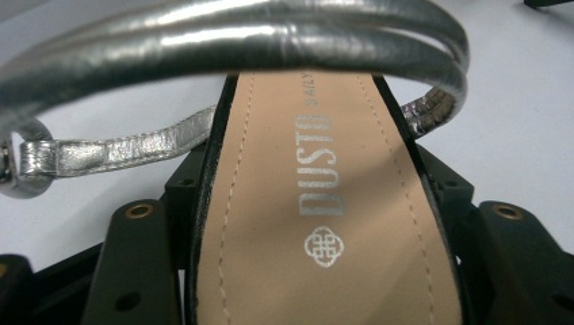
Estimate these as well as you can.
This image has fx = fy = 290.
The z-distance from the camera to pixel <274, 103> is 7 cm.
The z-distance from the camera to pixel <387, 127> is 7 cm.
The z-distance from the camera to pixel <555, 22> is 18 cm.
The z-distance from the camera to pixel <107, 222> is 10 cm.
